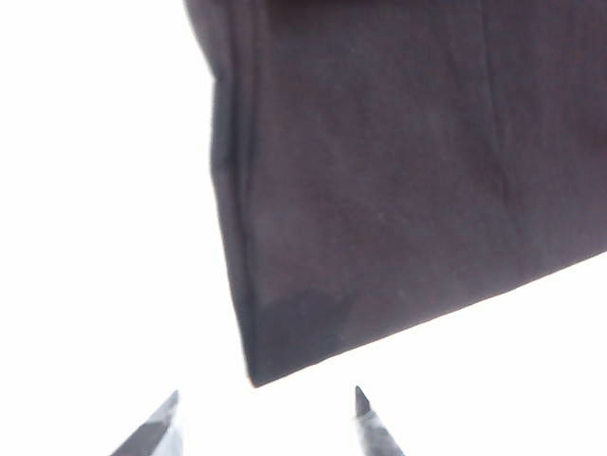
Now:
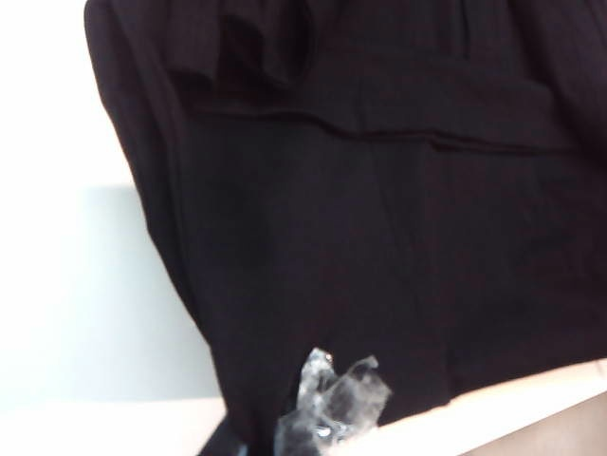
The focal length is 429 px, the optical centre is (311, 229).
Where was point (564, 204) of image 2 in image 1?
out of view
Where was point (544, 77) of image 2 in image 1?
out of view
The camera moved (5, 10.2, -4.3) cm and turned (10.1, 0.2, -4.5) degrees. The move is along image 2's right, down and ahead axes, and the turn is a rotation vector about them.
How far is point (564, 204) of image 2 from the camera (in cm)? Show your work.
Same point in image 1: out of view, so can't triangulate
Estimated depth ≈ 27.7 cm
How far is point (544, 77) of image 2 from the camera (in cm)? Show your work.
Same point in image 1: out of view, so can't triangulate
Estimated depth ≈ 28.7 cm
